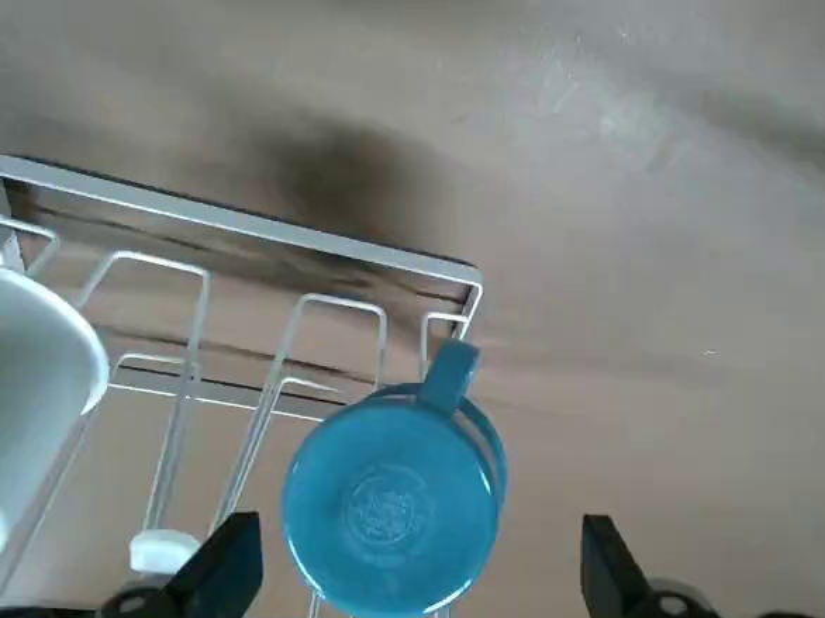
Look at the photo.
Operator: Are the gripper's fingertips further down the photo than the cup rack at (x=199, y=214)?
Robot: yes
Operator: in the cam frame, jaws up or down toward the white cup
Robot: up
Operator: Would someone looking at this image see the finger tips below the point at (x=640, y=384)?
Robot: yes
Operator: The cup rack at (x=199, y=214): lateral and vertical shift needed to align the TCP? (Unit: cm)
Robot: 11.2 to the left, 9.9 up
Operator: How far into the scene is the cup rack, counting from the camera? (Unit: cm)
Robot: 25.3
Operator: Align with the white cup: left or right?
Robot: left
